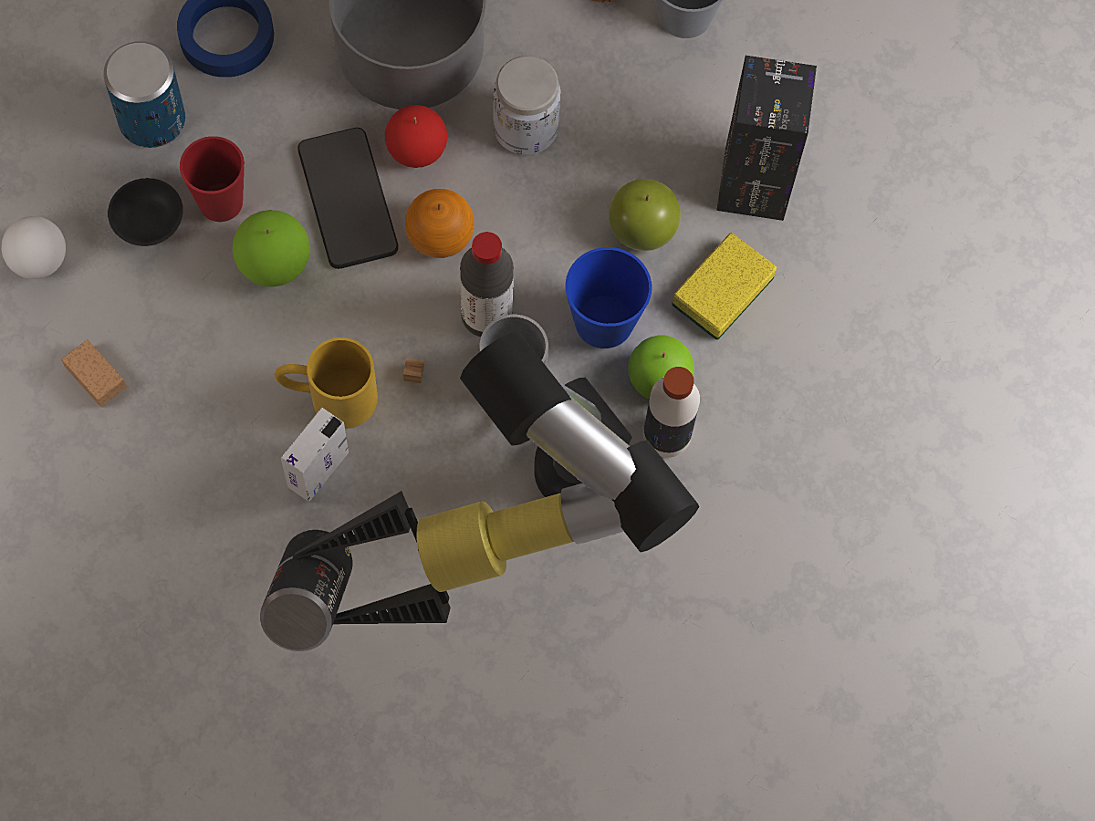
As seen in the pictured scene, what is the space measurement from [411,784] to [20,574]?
455 mm

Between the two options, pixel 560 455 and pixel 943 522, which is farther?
pixel 943 522

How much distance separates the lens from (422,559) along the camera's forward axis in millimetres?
2036

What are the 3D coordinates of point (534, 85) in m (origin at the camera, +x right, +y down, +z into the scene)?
(-0.014, -0.346, 2.402)

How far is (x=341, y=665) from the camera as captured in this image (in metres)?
2.274

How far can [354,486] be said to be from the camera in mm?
2343

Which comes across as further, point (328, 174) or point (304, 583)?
point (328, 174)

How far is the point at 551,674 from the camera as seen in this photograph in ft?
7.468

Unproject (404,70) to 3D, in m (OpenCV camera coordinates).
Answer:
(-0.153, -0.364, 2.417)

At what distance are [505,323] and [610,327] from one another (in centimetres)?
11.0

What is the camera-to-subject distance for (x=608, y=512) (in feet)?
6.585

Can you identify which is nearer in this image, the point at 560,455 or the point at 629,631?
the point at 560,455

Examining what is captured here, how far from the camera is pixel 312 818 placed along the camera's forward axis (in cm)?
221.7

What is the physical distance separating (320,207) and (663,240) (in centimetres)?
37.4

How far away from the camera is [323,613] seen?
203.5 cm

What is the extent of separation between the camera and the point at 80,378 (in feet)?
7.726

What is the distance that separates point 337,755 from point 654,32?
892 millimetres
